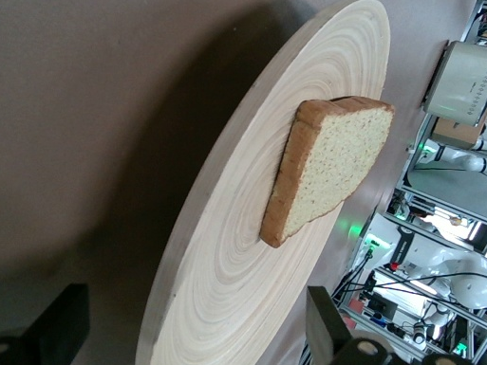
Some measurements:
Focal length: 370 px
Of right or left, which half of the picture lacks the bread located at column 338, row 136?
left
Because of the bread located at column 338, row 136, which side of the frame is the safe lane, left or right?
left
